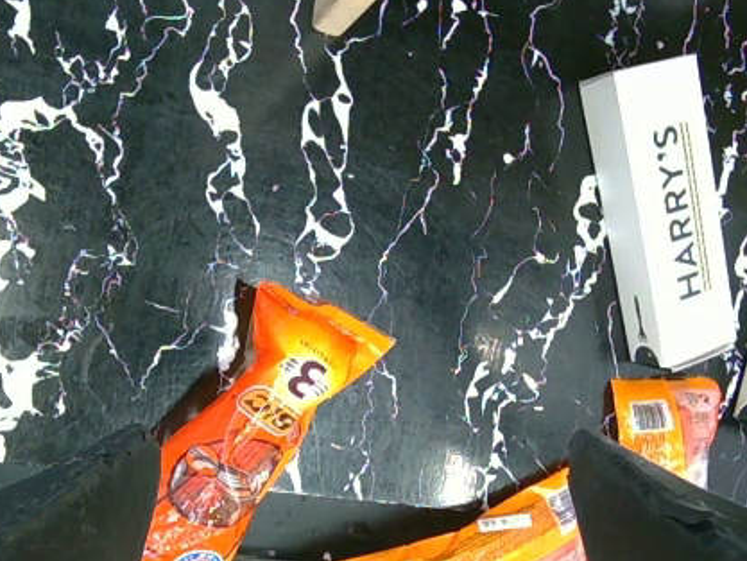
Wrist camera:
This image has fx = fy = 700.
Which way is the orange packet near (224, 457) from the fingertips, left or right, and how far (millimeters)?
65 left
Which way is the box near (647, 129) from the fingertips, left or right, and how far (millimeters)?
145 right
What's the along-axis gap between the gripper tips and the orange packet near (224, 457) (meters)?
0.082
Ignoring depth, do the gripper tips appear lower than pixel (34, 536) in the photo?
no
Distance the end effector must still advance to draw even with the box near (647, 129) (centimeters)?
25.2
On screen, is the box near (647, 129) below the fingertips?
no
